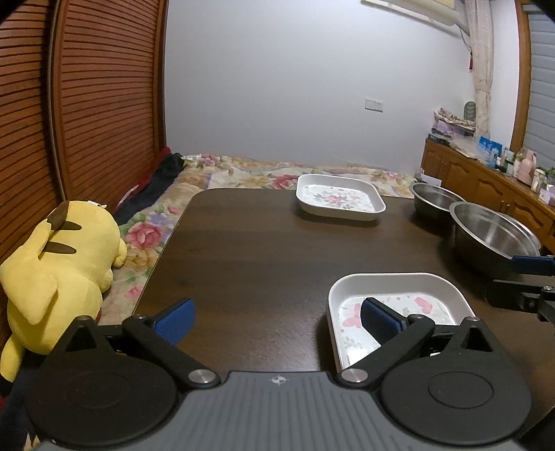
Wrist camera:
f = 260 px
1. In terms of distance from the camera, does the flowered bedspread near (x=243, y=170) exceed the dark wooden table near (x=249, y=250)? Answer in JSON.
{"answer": true}
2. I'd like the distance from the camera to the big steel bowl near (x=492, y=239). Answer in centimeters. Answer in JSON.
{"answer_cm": 35}
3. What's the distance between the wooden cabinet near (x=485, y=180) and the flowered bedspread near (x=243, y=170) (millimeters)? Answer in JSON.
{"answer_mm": 1615}
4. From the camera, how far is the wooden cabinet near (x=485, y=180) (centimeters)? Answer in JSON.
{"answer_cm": 134}
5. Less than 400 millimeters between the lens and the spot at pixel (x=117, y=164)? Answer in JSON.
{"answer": false}
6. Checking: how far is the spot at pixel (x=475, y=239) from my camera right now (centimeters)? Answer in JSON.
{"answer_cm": 26}
